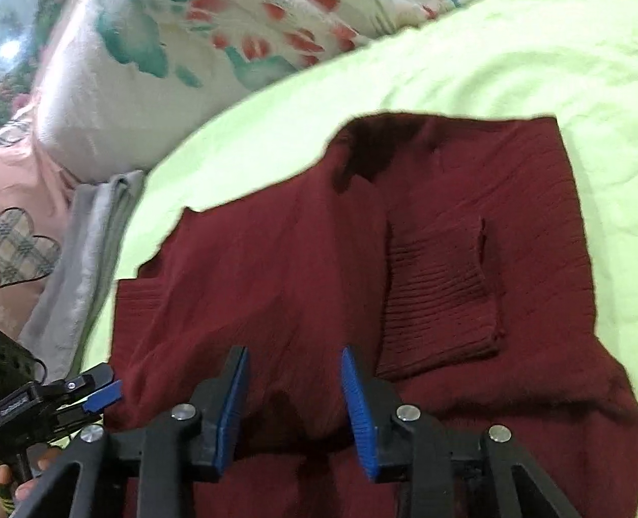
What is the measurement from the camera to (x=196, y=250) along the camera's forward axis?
24.3 cm

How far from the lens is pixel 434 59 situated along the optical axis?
0.24 m

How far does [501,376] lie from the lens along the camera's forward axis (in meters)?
0.11

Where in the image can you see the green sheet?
(526, 56)

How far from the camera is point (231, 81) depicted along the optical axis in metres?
0.40

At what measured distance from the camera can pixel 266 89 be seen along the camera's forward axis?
402 millimetres

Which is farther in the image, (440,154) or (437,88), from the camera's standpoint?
(437,88)

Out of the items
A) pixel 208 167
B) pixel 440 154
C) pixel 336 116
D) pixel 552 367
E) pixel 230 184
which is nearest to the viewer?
pixel 552 367

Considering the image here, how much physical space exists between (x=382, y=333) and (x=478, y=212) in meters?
0.09

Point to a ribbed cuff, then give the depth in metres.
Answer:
(441, 305), 0.150 metres

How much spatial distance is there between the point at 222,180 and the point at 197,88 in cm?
19.1

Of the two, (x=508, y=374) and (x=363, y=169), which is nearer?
(x=508, y=374)

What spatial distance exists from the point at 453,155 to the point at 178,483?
231mm

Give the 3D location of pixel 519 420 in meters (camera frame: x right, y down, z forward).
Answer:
(0.088, 0.067, 0.100)

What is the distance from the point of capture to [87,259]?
477 millimetres

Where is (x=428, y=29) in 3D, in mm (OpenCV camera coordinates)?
(136, -273, 280)

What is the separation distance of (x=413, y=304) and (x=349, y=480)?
98 mm

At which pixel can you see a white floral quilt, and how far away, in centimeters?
(216,24), 32.1 centimeters

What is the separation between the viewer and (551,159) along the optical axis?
14.0cm

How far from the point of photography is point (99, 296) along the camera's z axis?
0.46 m

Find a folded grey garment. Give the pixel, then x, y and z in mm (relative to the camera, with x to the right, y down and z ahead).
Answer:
(90, 264), at (-423, 5, 468)
